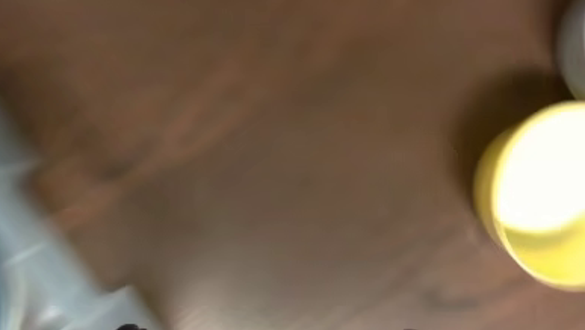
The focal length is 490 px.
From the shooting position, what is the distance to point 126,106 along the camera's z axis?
33.1 cm

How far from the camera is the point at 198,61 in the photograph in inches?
13.30

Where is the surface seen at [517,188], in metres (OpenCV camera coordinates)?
(0.165, 0.018, 0.368)

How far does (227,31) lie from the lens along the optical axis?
33.9cm

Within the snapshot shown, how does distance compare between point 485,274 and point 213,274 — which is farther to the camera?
point 485,274

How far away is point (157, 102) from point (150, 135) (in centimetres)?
2.3

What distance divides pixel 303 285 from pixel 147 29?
208 mm

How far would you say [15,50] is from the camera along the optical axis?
0.317 m

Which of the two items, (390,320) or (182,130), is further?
(390,320)

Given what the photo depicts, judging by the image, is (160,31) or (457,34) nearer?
(160,31)

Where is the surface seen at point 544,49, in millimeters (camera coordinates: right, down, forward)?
(184, -84, 371)

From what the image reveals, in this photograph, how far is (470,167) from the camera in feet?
1.198

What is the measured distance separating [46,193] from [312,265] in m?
0.190

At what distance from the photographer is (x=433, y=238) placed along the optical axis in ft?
1.190

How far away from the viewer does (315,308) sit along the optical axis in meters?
0.351

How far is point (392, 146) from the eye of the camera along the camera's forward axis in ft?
1.166

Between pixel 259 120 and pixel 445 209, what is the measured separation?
150 millimetres

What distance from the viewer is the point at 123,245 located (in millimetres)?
329

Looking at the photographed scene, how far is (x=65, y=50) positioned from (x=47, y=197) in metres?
0.099

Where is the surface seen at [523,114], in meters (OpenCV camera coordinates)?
(0.169, -0.037, 0.370)

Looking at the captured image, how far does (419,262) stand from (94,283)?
0.232 metres
